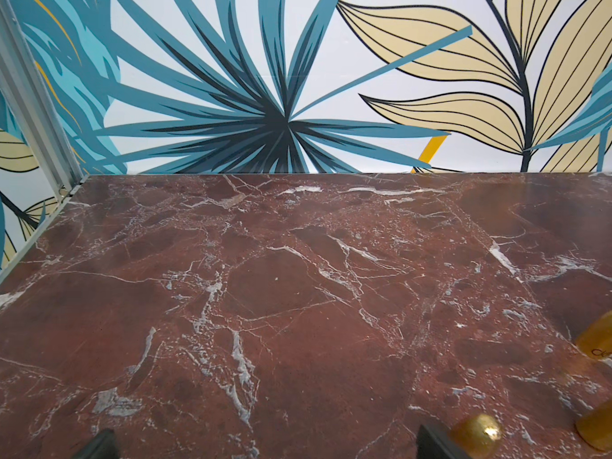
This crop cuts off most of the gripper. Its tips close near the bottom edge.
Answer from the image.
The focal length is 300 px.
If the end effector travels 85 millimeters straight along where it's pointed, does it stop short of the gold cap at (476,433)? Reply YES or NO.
NO.
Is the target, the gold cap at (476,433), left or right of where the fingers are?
right
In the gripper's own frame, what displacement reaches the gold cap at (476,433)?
Right: 105 millimeters, down: 50 millimeters and forward: 38 millimeters.
